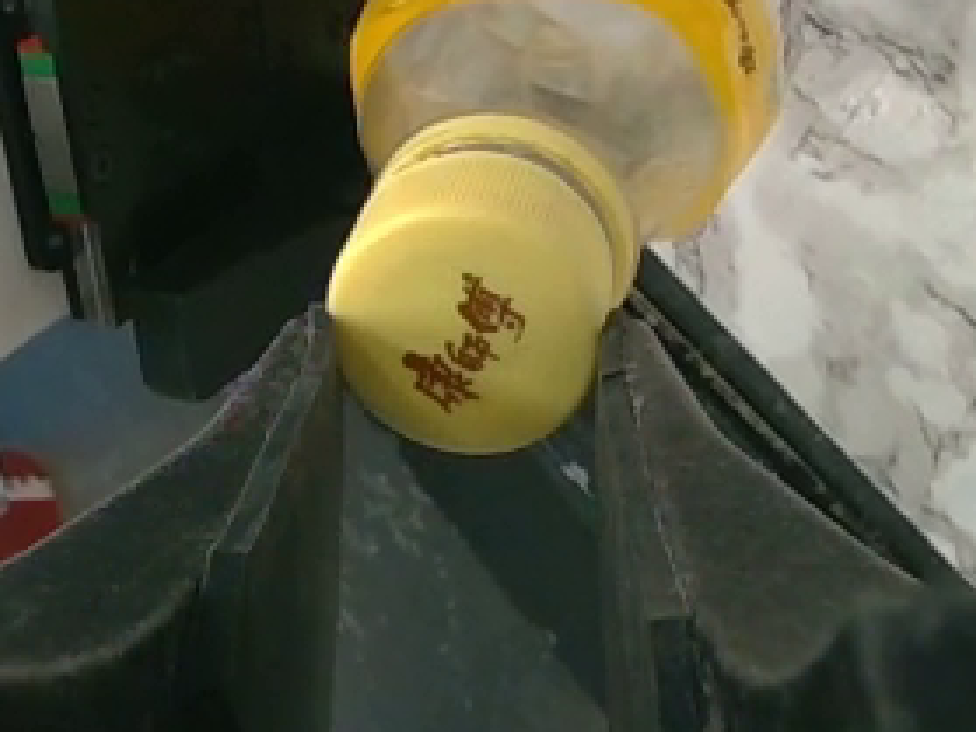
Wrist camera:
<question>The small round yellow cap or the yellow bottle, farther from camera?</question>
<answer>The yellow bottle.</answer>
<question>From this photo, how wide is the small round yellow cap, in inches?</question>
<answer>1.1in.</answer>
<question>Let me check the distance from the yellow bottle at column 568, row 78 to the small round yellow cap at column 488, row 260. Report lengths in inches.</question>
<answer>1.8in.</answer>
